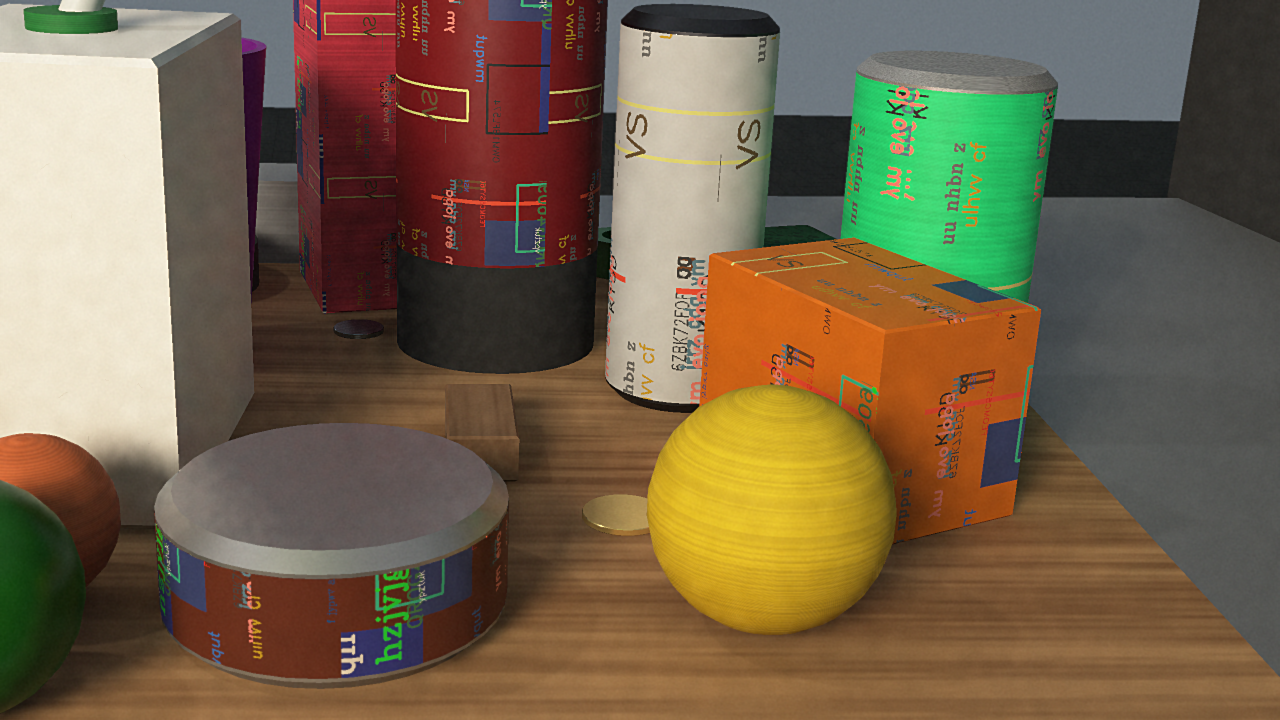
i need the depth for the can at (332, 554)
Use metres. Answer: 0.336 meters
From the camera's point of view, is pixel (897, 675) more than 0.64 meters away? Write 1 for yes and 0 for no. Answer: 0
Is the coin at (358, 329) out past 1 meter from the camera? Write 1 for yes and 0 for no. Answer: 0
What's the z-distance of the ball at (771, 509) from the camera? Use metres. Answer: 0.348 meters
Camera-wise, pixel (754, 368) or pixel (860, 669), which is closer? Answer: pixel (860, 669)
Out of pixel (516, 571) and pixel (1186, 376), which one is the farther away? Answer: pixel (1186, 376)
